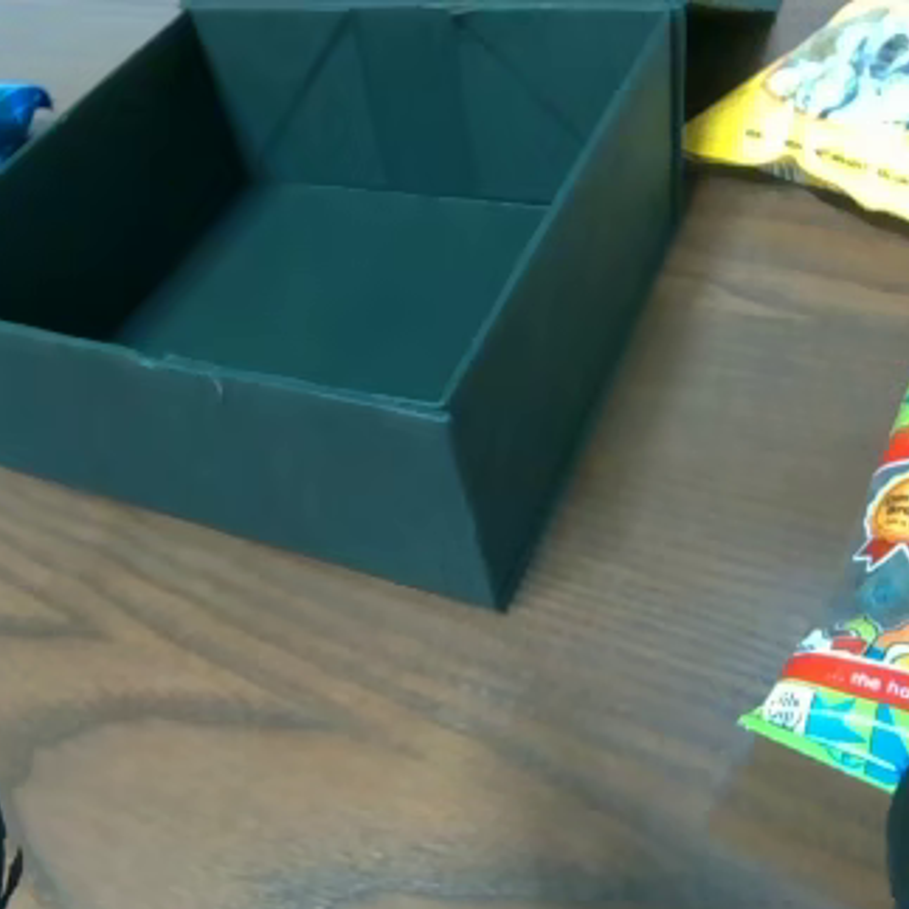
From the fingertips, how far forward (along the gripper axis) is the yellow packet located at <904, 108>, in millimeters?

272 millimeters.

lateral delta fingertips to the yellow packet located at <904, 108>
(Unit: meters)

Right by 0.163 meters.

